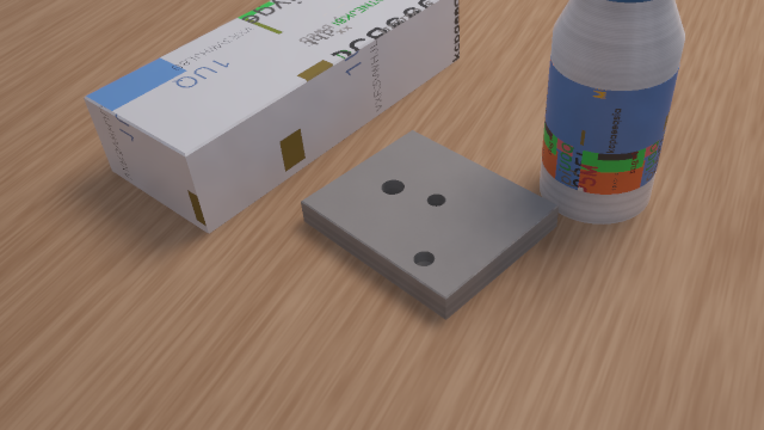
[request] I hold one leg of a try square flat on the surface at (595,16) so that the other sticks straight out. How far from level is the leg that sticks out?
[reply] ~24 degrees
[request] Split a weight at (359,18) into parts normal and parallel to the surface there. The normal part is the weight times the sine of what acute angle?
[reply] ~90 degrees
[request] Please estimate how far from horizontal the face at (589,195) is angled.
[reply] ~89 degrees
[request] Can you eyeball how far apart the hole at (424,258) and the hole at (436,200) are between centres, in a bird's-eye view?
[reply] ~3.2 cm
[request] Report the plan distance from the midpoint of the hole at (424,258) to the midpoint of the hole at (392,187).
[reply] ~4.2 cm
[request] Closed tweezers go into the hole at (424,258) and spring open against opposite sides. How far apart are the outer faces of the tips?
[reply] ~0.8 cm
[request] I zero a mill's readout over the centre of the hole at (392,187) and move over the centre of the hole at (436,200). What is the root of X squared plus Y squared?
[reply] ~1.9 cm
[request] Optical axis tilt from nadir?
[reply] ~49 degrees
